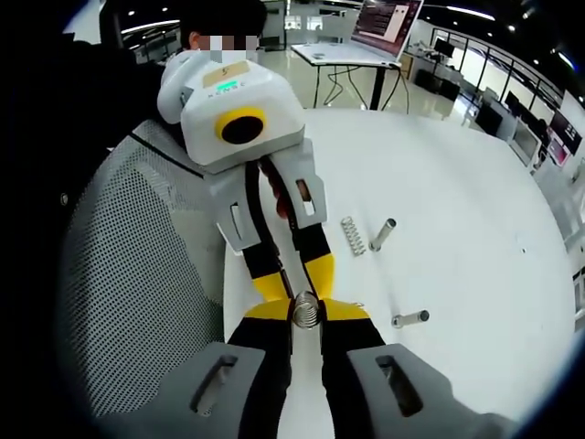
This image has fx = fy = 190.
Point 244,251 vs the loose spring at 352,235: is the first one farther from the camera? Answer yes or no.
no
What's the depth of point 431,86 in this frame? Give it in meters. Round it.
The estimated depth of point 431,86 from the camera is 2.84 m.
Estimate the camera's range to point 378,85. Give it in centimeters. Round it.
Point 378,85 has a depth from the camera of 61 cm.
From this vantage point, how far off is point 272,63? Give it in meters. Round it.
Seen from the camera, point 272,63 lies at a depth of 2.87 m.
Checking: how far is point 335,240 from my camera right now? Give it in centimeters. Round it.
Seen from the camera, point 335,240 lies at a depth of 24 cm.
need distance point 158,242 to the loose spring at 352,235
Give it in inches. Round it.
The distance from point 158,242 to the loose spring at 352,235 is 9 in.
